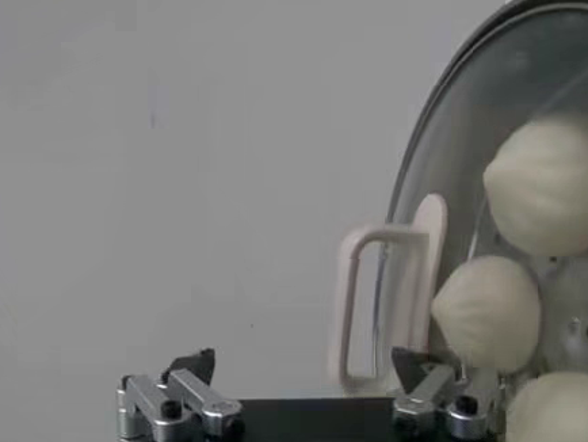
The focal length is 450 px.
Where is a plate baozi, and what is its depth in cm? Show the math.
Location: (553, 178)
Edge pixels: (553, 115), (553, 255)
Apparent size = 255 − 115 = 140 px
Physical size ≈ 7.3 cm
Depth = focal length × physical size ÷ apparent size = 450 × 7.3 ÷ 140 = 23.5 cm
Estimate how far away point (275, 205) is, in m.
0.521
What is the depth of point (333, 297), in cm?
53.1
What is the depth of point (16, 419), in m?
0.524
